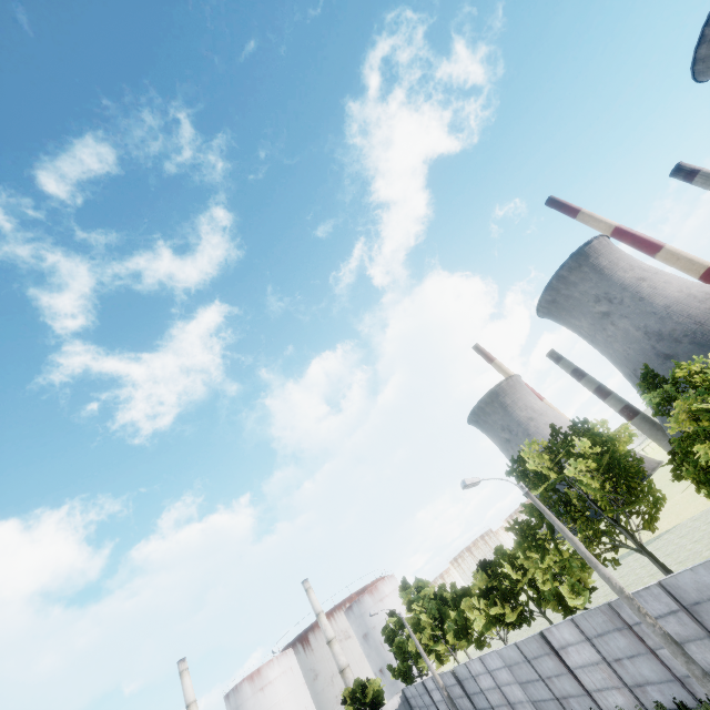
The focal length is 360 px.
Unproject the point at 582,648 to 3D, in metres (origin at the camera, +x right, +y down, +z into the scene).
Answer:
(10.84, 13.95, 16.88)

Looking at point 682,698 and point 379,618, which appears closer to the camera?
point 682,698

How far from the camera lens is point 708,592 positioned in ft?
38.8

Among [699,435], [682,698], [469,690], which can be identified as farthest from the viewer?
[469,690]

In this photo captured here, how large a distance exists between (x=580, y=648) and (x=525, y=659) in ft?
16.6

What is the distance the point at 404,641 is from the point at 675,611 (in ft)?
128

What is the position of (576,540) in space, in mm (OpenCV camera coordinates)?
(8787, 7377, 14094)

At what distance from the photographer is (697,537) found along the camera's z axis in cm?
2852

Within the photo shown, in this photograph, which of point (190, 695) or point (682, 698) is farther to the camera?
point (190, 695)

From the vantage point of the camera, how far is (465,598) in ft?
101

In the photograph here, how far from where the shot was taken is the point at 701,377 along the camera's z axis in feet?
41.2

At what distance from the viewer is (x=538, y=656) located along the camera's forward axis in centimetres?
1945

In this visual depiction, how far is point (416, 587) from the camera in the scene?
3650 centimetres

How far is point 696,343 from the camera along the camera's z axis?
222ft

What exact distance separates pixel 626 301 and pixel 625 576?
64.9 m

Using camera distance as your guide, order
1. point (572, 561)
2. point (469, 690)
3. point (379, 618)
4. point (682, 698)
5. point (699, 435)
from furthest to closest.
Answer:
point (379, 618) → point (469, 690) → point (572, 561) → point (682, 698) → point (699, 435)

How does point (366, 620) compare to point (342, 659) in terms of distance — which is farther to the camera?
point (366, 620)

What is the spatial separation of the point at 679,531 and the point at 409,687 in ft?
102

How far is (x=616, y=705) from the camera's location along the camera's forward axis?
636 inches

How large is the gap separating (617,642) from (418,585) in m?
24.6

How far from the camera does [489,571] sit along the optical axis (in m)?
28.5

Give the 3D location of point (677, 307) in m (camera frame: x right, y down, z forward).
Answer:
(65.08, -9.52, 71.69)

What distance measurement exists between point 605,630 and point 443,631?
889 inches
